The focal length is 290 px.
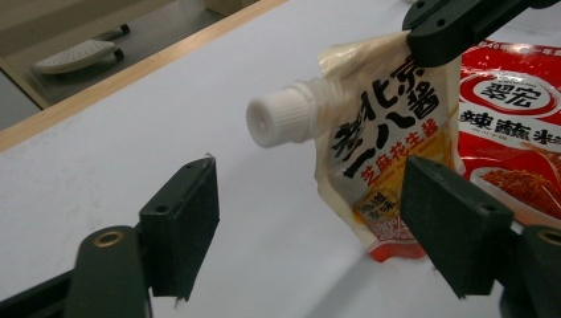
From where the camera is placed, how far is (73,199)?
0.888ft

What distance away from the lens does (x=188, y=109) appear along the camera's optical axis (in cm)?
33.6

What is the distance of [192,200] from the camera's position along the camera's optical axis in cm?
7.8

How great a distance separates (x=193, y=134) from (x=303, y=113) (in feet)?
0.759

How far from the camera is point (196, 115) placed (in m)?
0.326

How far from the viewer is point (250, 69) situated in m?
0.372

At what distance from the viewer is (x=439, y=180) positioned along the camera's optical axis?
3.12 inches

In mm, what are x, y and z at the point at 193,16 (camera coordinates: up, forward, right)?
(950, 1911, -575)

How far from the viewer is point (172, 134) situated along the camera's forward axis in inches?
12.27

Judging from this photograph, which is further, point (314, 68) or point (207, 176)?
point (314, 68)

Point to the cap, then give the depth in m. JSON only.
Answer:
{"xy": [278, 119], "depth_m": 0.096}

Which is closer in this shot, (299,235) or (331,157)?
(331,157)

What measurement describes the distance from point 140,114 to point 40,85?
1.604 meters

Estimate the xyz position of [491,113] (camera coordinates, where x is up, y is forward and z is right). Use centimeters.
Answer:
(4.2, 26.4, 19.7)

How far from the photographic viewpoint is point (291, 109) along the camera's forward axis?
98 mm

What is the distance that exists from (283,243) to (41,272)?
196mm

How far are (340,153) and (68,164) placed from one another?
0.305 metres

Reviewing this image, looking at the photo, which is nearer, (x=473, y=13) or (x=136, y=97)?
(x=473, y=13)
